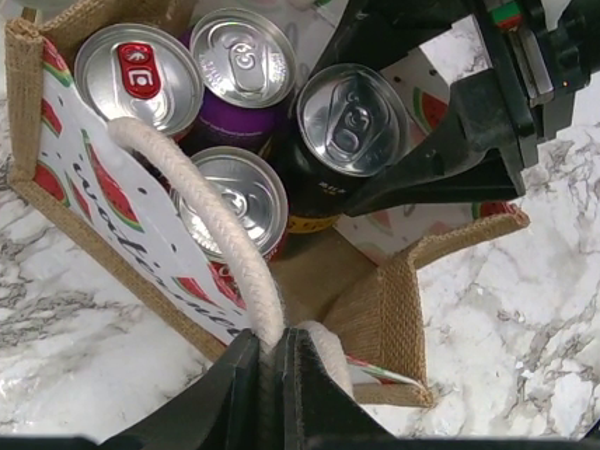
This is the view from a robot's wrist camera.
Need depth of the spot at pixel [501, 195] from the camera. Round it. Answer in a sentence.
=> The camera sees the spot at pixel [501, 195] at a depth of 23 centimetres.
Camera-to-spot at pixel [149, 107] range? Round it. Answer in a sentence.
=> The camera sees the spot at pixel [149, 107] at a depth of 23 centimetres.
How far is the spot at pixel [161, 98] from where the picture was taken? Round it. Answer in a sentence.
=> The camera sees the spot at pixel [161, 98] at a depth of 23 centimetres.
Work out how far the spot at pixel [387, 91] is from the camera's viewpoint. Round it. Answer in a sentence.
=> The camera sees the spot at pixel [387, 91] at a depth of 26 centimetres.
How far from the camera would you say the spot at pixel [77, 240] is? Round it. Answer in a sentence.
=> The spot at pixel [77, 240] lies at roughly 31 centimetres from the camera.
